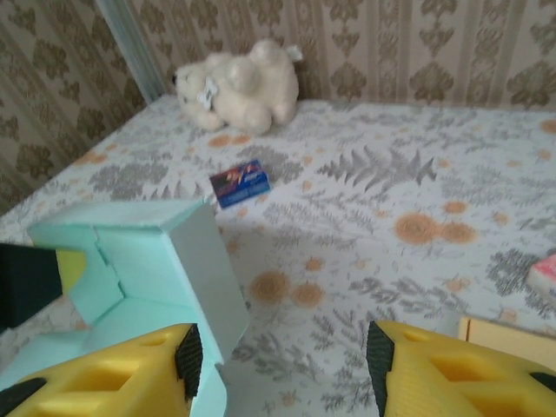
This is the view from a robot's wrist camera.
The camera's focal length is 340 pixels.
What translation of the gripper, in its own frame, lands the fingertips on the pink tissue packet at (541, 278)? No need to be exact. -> 9 in to the right, 4 in down, 6 in forward
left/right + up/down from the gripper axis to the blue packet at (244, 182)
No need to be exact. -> 2 in to the left, 3 in down
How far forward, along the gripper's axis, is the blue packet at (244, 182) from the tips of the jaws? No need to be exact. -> 14 in
